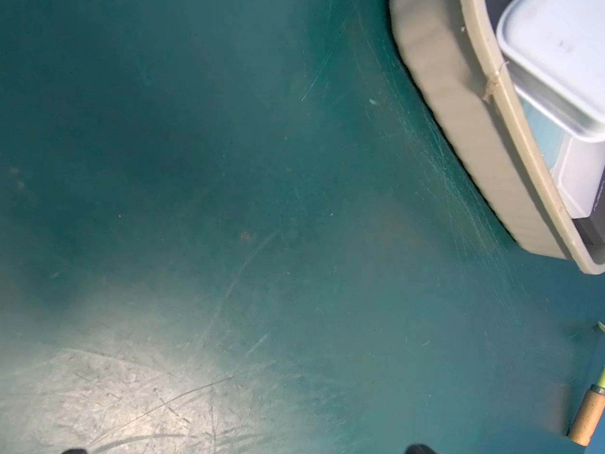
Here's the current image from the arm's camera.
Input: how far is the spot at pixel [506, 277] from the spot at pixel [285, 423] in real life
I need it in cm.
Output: Just about 28.1 cm.
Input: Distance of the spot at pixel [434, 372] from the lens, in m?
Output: Around 0.307 m.
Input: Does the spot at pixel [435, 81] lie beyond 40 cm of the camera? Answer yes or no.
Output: No.
